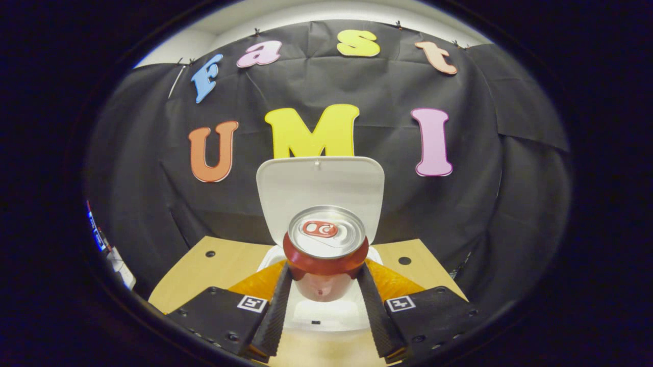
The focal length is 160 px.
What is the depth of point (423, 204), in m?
0.60
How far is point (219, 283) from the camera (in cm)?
39.7
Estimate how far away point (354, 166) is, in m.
0.22
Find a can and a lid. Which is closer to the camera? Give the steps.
Can: pixel (325, 238), depth ≈ 10.1 cm
Lid: pixel (302, 182), depth ≈ 23.2 cm
Comparison: 10.1 < 23.2
Answer: can
